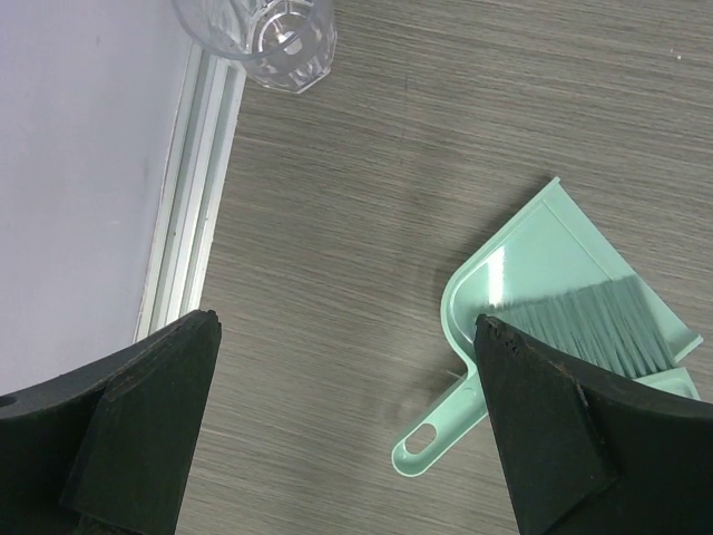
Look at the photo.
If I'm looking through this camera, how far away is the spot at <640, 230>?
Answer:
11.4 inches
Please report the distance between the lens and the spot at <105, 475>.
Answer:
3.2 inches
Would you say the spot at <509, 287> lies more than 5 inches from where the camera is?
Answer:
yes
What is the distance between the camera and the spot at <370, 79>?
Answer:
11.9 inches
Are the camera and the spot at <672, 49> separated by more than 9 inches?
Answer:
yes
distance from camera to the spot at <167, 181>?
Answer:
13.3 inches
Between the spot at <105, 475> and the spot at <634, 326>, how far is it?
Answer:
12.5 inches
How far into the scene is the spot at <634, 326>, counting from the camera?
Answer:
11.6 inches
